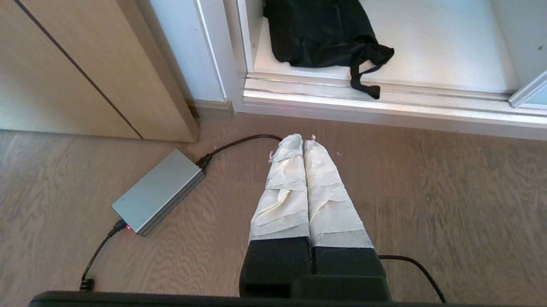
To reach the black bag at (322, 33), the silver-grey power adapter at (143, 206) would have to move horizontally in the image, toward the right.
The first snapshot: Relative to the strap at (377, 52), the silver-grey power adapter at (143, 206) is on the left in the image.
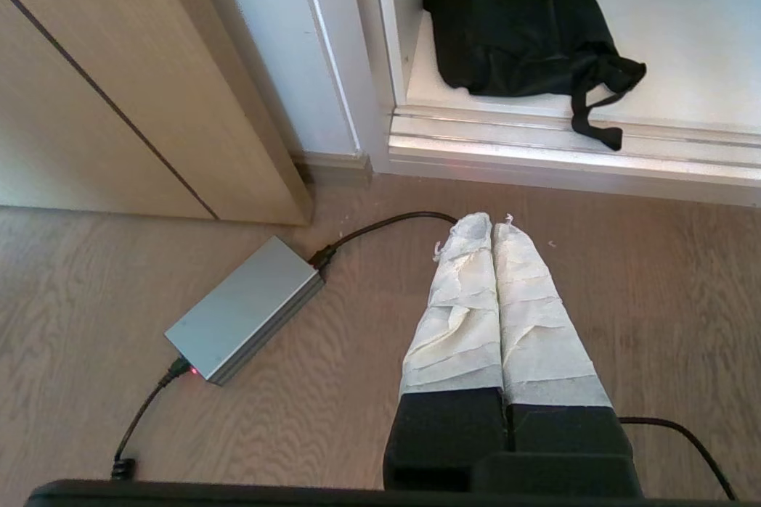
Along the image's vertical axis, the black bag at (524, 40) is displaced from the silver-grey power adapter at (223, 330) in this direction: up.
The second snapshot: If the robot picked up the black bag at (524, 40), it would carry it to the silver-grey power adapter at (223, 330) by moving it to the left in the frame.
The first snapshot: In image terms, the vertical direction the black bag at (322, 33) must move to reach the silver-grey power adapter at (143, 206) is down.
